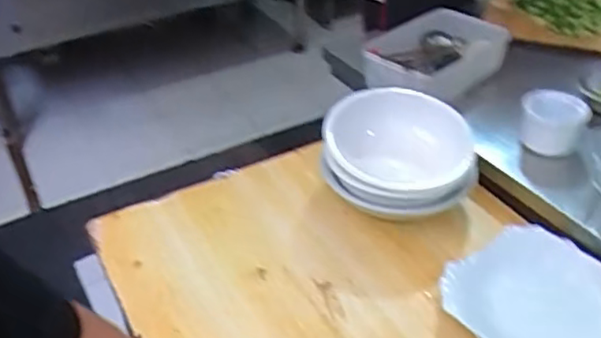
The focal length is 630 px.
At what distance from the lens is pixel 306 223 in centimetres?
99.7

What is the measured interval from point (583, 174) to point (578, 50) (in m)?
0.326

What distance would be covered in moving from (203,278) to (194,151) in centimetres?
146.3

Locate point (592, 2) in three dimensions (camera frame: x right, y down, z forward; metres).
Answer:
(0.586, -0.333, 1.262)

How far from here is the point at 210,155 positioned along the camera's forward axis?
7.472ft

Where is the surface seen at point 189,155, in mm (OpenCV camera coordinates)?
(-415, -52, 2358)

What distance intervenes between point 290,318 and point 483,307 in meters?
0.256

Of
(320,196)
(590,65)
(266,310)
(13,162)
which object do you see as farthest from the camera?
(13,162)

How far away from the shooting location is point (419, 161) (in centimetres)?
101.8

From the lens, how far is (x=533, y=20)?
1.271 m

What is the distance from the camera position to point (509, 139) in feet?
3.363

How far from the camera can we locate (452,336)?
79.3 cm

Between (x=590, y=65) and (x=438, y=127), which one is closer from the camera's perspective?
(x=438, y=127)

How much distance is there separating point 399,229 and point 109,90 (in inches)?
76.77

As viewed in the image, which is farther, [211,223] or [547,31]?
[547,31]

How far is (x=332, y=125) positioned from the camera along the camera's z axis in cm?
105.5

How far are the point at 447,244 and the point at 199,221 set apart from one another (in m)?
0.409

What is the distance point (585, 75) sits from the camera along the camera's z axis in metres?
1.185

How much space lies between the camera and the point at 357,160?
104.6cm

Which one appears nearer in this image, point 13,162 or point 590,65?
point 590,65

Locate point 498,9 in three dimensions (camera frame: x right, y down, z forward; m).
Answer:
(0.416, -0.337, 1.327)

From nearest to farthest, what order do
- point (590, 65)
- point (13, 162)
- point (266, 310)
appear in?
point (266, 310) → point (590, 65) → point (13, 162)

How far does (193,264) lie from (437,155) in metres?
0.424
